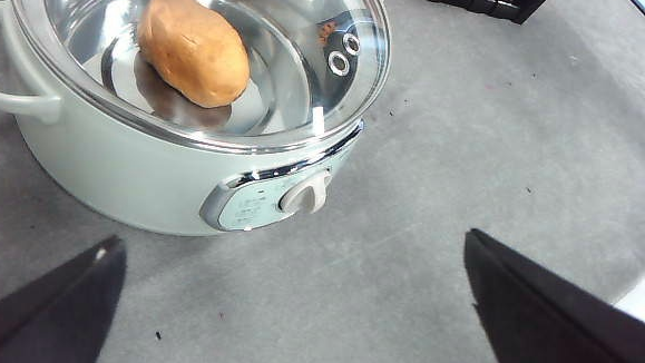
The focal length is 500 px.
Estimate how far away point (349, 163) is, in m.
0.472
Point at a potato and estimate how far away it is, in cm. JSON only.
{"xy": [188, 41], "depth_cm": 35.0}
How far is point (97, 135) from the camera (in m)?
0.271
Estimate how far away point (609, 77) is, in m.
0.731
